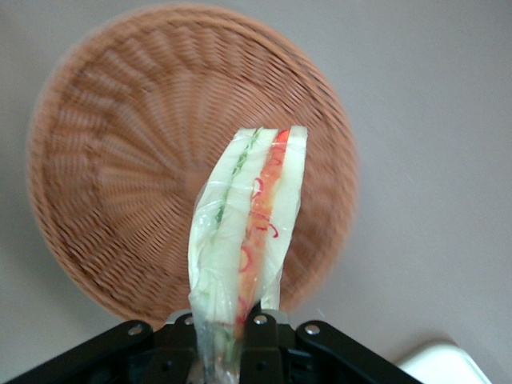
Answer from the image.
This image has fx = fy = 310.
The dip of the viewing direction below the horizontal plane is 80 deg.
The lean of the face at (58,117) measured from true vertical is 24 deg.
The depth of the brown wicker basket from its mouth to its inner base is 0.05 metres.
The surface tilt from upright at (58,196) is 28 deg.
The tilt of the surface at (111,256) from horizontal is 54 deg.
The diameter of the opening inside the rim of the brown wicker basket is 0.27 metres.
